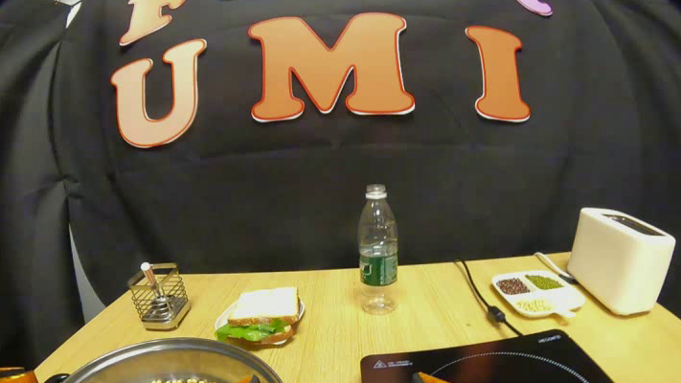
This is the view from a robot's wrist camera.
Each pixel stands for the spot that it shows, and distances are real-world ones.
distance from the spot at (268, 156) to the spot at (487, 178)	20.3 in.
distance from the spot at (337, 227) to the spot at (394, 357)	17.3 in.
distance from the spot at (456, 313) to the spot at (222, 254)	22.4 in.
depth reading for the spot at (222, 254)	28.3 in.
depth at the spot at (459, 335)	14.7 in.
depth to the spot at (394, 357)	11.2 in.
